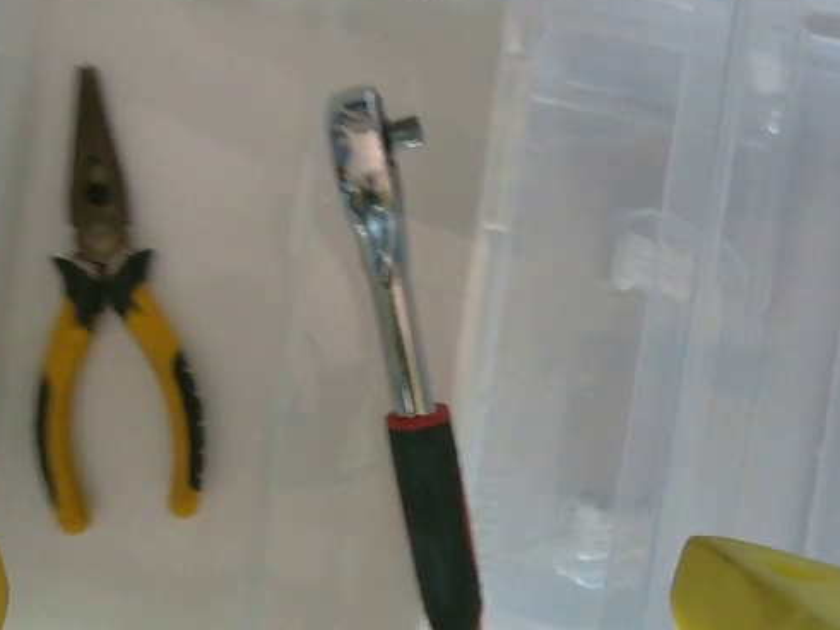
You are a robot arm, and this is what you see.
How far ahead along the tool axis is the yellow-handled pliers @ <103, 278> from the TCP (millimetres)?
145 millimetres

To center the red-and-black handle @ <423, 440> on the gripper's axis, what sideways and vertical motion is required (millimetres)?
22 millimetres to the right, then 31 millimetres down

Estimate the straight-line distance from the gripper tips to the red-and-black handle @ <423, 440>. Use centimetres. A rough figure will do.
8 centimetres

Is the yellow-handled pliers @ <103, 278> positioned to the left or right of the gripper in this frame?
Left

